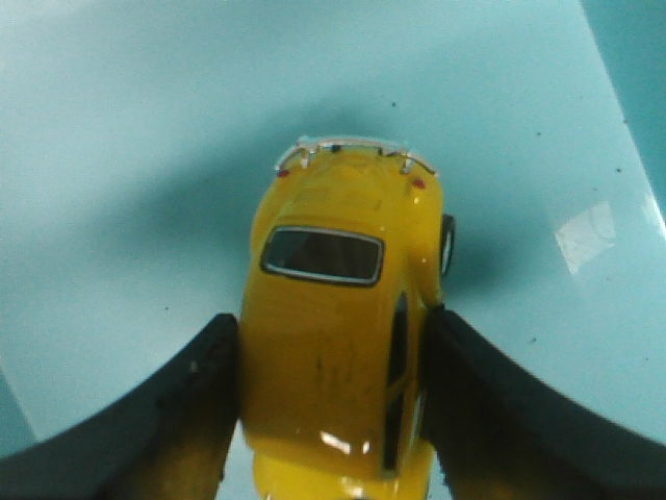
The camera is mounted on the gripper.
(1) Relative to the gripper's current aim, how far over and up or down is the yellow beetle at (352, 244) in centimeters? No need to be exact.
Solution: Go 0 centimeters right and 3 centimeters up.
